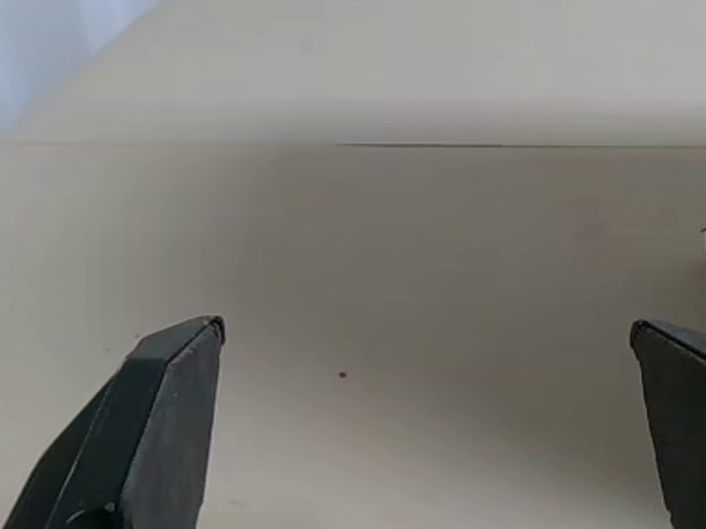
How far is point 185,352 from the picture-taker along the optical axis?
9.1 centimetres

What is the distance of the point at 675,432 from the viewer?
3.66 inches

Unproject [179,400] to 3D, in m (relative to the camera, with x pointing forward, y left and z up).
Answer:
(0.087, 0.021, -0.017)

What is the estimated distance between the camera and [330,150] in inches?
14.40

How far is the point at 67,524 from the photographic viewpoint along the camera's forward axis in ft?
0.211

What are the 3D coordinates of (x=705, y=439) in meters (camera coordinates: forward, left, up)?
(0.083, -0.042, -0.021)

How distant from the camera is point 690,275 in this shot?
10.65 inches

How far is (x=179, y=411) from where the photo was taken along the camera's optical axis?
86 millimetres

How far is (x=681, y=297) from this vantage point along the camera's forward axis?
26.1cm

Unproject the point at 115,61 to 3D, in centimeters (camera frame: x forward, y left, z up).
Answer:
(50.2, 16.1, 13.8)

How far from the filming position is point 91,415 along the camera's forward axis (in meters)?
0.076

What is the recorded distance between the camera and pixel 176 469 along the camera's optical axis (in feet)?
0.271
